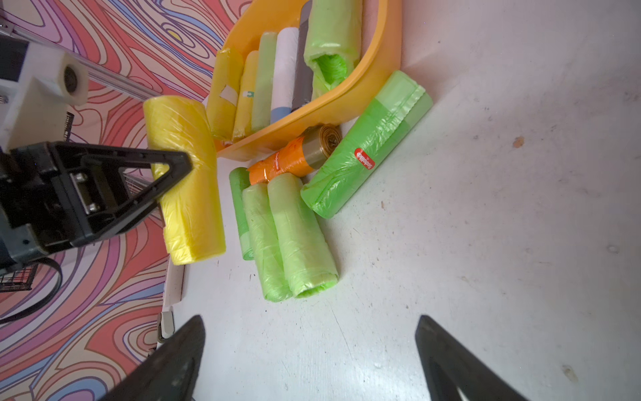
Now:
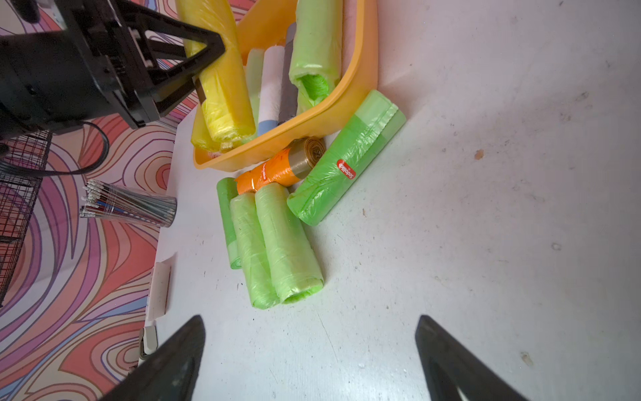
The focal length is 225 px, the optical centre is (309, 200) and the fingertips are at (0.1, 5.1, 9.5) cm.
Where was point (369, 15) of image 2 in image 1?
out of view
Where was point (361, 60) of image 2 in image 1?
[383, 39]
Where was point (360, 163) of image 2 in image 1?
[380, 152]
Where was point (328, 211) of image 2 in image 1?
[343, 203]
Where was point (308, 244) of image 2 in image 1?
[323, 237]
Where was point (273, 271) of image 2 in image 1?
[286, 264]
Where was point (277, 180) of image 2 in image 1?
[291, 171]
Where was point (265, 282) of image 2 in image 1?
[278, 276]
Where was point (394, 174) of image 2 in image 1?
[418, 164]
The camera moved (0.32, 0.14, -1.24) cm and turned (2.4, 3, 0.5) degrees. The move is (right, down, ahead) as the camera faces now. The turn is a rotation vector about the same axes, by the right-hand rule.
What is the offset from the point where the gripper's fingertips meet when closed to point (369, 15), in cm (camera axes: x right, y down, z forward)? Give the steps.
Same point in image 1: out of view, so can't triangulate
Depth ≈ 22.4 cm
Right of the camera ≈ 6.0 cm
Down from the camera ≈ -17.1 cm
From the fingertips = (right, down, depth) - fingertips = (6.0, -17.1, 22.4) - (0.1, 5.1, 9.5) = (5.9, -22.2, 12.9) cm
Between the fingers? no
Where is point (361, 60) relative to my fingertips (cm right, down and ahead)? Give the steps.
Same point in image 1: (383, 39)
Lens distortion: small
Corrected for the turn = (383, 39) rotated by (-2.4, -3, -0.5) degrees = (367, 55)
Parallax in x = 367 - 361 = 6 px, too small to triangulate
Depth ≈ 20.6 cm
Right of the camera ≈ 4.8 cm
Down from the camera ≈ -11.9 cm
From the fingertips = (right, down, depth) - fingertips = (4.8, -11.9, 20.6) - (0.1, 5.1, 9.5) = (4.7, -17.0, 11.1) cm
Between the fingers? no
